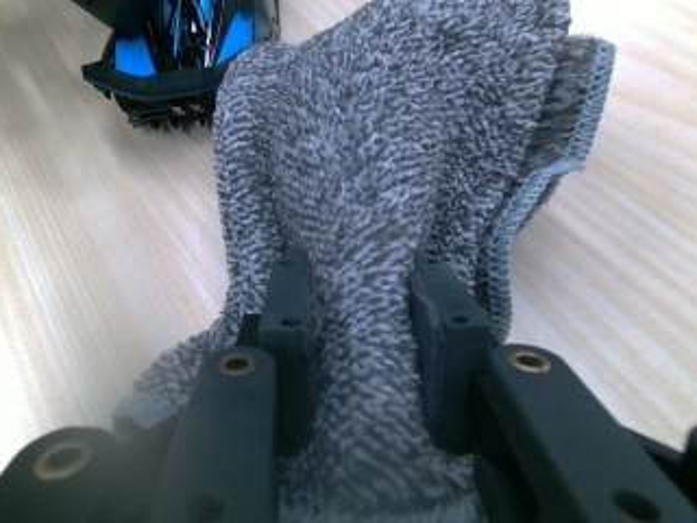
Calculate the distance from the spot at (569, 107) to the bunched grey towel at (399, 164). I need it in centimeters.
Around 4.1 cm, point to point.

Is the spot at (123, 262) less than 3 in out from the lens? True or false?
false

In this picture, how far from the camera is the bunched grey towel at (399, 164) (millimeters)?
It's about 88 mm away.

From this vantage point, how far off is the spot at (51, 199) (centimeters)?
17.7 cm or so.

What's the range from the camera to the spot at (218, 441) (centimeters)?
Maybe 4.9 cm.

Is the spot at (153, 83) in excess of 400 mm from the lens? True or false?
false

